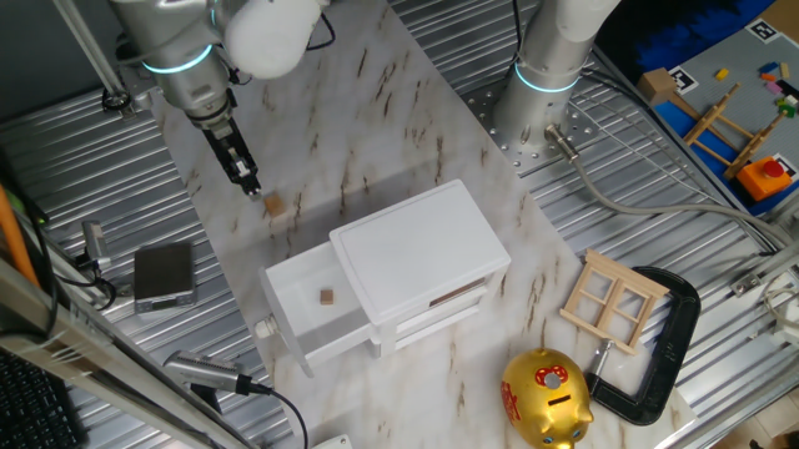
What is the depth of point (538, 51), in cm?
101.2
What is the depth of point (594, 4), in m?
0.90
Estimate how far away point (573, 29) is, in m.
0.94
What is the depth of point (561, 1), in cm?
89.1
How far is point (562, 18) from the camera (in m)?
0.92
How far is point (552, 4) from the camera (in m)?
0.92
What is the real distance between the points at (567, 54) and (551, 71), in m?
0.05
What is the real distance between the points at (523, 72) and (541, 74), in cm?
4.0
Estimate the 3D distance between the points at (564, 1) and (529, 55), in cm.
15.6
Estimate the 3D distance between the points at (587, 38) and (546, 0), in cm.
10.0
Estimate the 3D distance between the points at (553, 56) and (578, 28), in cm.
7.4
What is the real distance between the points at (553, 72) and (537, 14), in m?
0.11
